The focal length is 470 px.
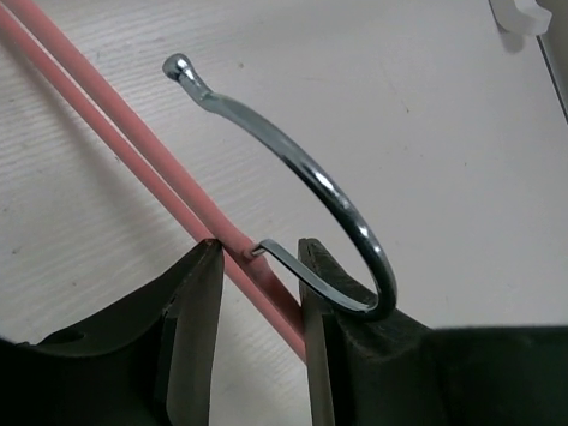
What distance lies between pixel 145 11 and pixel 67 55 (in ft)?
0.174

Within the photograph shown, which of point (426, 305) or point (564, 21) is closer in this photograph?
point (426, 305)

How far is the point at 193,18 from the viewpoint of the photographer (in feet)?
0.806

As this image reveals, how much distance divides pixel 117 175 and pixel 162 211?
2.8 centimetres

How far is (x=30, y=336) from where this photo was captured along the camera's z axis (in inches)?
7.88

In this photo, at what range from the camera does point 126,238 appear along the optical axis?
0.222 metres

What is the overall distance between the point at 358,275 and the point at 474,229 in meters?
0.111

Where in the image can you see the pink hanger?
(69, 57)

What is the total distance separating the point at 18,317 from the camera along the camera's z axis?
0.650 ft

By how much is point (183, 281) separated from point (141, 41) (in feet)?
0.559

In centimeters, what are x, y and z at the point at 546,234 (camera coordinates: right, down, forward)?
(21.5, 1.8, 38.6)

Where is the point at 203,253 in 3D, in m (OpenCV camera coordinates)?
(-0.022, 0.011, 0.126)

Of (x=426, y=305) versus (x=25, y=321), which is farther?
(x=426, y=305)

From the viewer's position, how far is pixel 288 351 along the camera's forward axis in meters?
0.262

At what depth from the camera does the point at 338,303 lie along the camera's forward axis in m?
0.090

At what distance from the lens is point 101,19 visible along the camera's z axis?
222mm

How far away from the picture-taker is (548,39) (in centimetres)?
43.7

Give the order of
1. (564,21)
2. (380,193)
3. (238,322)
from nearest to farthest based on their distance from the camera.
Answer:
(238,322) < (380,193) < (564,21)
